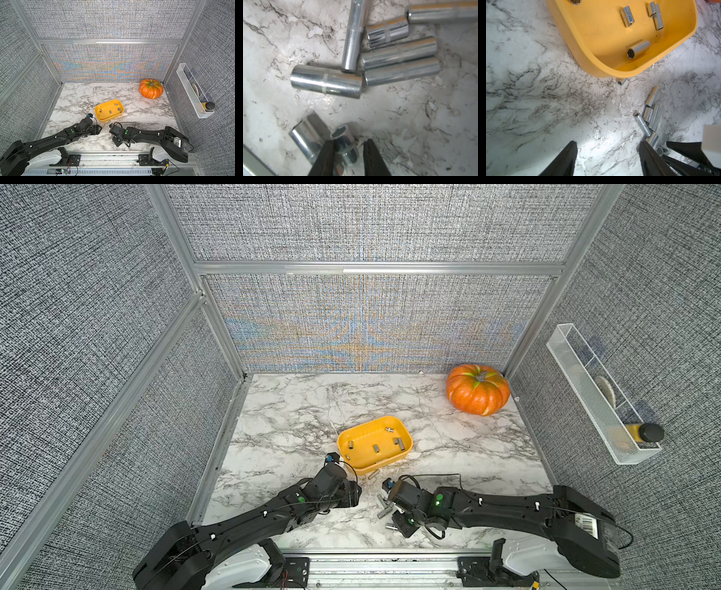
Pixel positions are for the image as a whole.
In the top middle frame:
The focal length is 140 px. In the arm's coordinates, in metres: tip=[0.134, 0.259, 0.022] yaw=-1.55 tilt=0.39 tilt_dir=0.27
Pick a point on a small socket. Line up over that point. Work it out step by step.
Small socket: pixel (346, 143)
Spot straight below the gripper: (351, 148)
Gap right in the image ≈ -0.004 m
Gap up in the image ≈ 0.004 m
Image right, in the arm's axes = (cos(yaw), sin(yaw)) = (cos(-1.55), sin(-1.55)) = (0.021, -1.000)
Image up, in the arm's axes = (-sin(yaw), cos(yaw)) = (1.000, 0.021)
Move = gap right × image right + gap up × image up = -0.004 × (0.021, -1.000) + 0.004 × (1.000, 0.021) = (0.004, 0.004) m
Goal = tip + move = (0.134, 0.259) + (0.004, 0.004) = (0.138, 0.263) m
Length of the move = √(0.004² + 0.004²) = 0.006 m
Lined up before moving (within 0.02 m)? 0.006 < 0.02, so yes
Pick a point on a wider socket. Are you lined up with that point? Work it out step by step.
Wider socket: pixel (304, 138)
Spot straight below the gripper: (351, 148)
Gap right in the image ≈ -0.035 m
Gap up in the image ≈ 0.004 m
Image right, in the arm's axes = (cos(yaw), sin(yaw)) = (cos(-1.55), sin(-1.55)) = (0.021, -1.000)
Image up, in the arm's axes = (-sin(yaw), cos(yaw)) = (1.000, 0.021)
Move = gap right × image right + gap up × image up = -0.035 × (0.021, -1.000) + 0.004 × (1.000, 0.021) = (0.003, 0.035) m
Goal = tip + move = (0.134, 0.259) + (0.003, 0.035) = (0.137, 0.294) m
Length of the move = √(0.003² + 0.035²) = 0.035 m
Lined up (within 0.02 m)? 0.035 ≥ 0.02, so no
